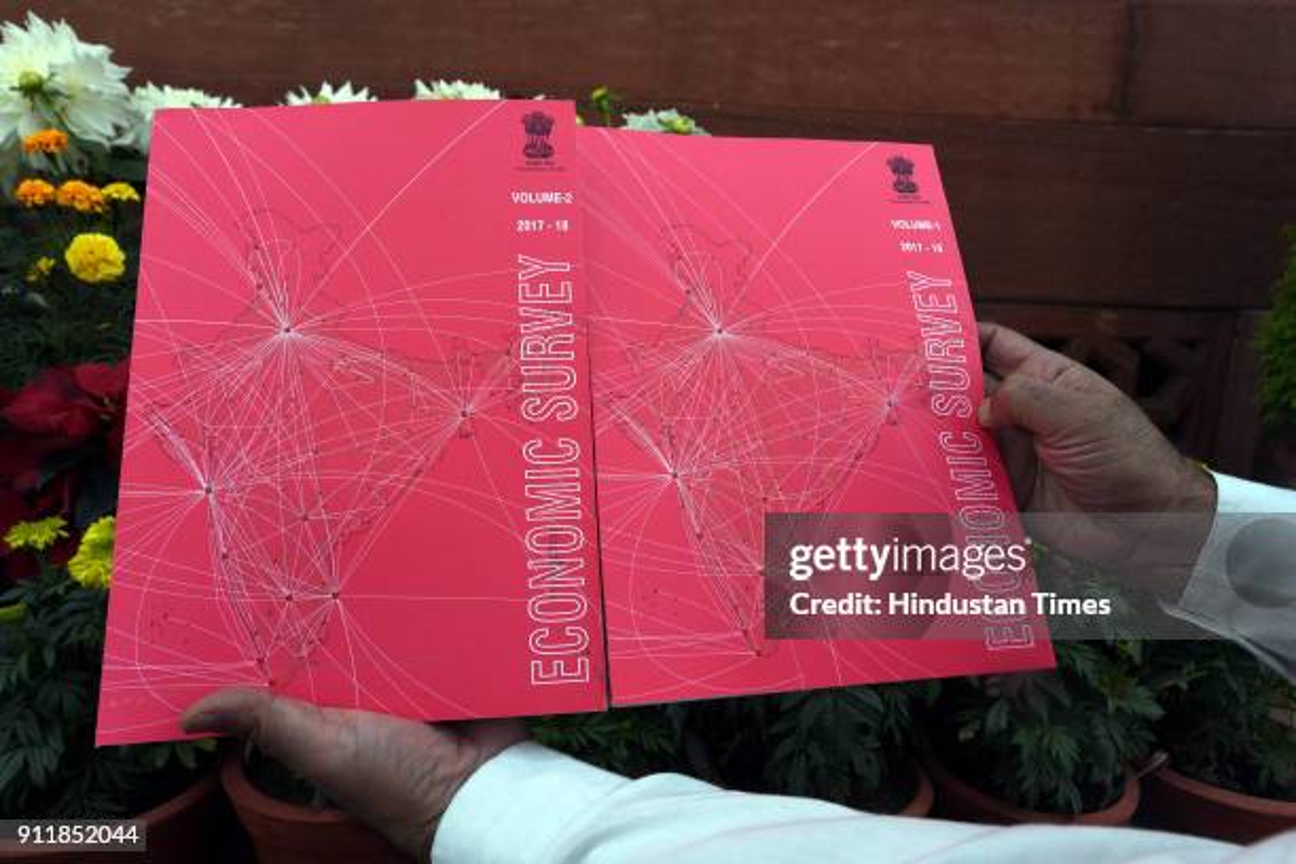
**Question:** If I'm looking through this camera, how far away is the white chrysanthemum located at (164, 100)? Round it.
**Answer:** 4 ft.

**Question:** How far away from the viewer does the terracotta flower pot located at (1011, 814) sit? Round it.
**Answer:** 4 ft.

